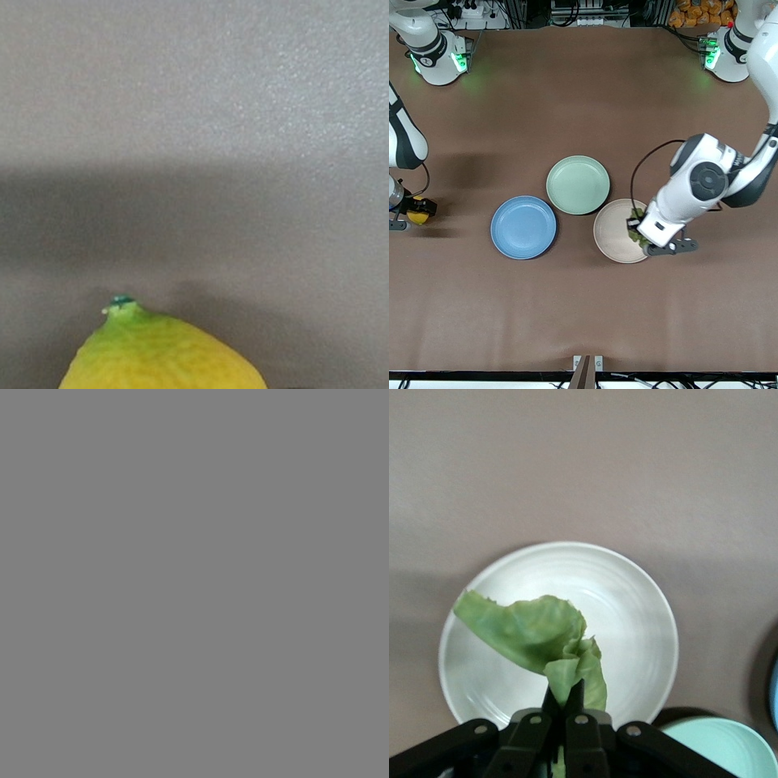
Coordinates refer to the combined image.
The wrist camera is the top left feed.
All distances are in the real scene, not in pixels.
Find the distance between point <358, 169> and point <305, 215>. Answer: Straight line: 20 millimeters.
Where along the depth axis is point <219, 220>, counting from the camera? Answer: About 153 millimeters from the camera.
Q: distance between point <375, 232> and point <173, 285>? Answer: Best guess: 60 millimeters.
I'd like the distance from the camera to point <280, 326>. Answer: Estimated at 156 millimeters.
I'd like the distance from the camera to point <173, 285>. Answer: The depth is 155 millimeters.
